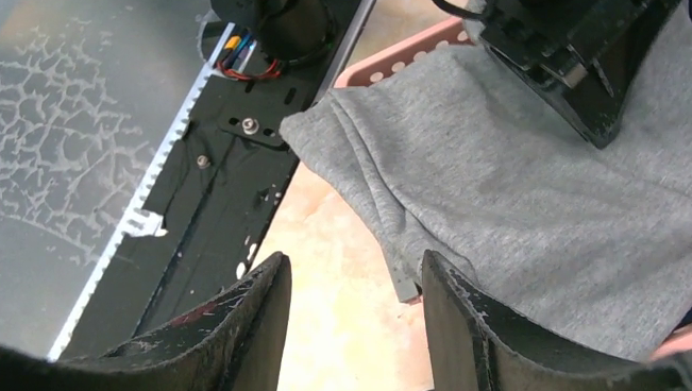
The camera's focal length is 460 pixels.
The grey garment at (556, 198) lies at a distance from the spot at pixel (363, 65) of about 13.6 cm.
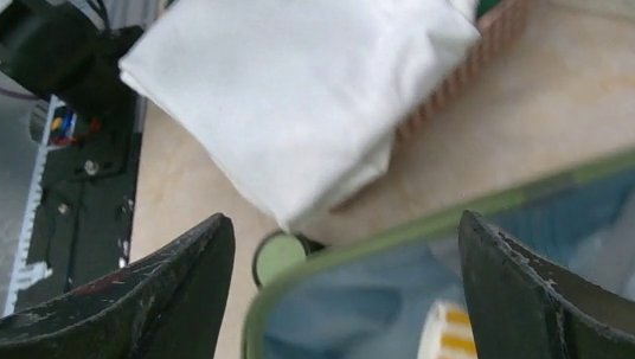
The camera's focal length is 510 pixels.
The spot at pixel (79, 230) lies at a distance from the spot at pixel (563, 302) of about 53.9 cm.
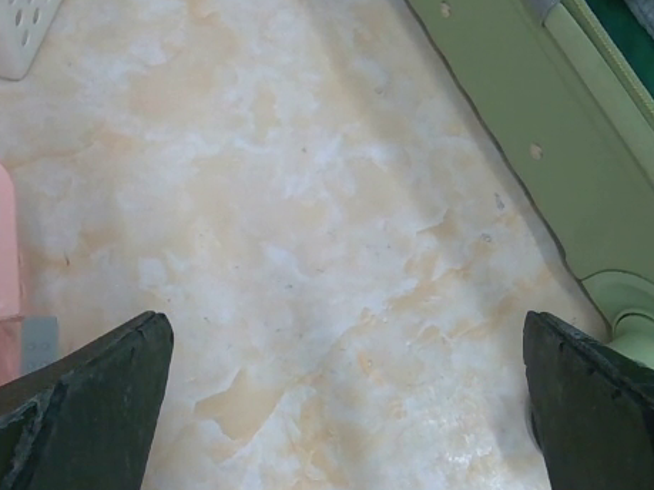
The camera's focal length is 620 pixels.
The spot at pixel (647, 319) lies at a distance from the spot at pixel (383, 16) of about 24.0 cm.
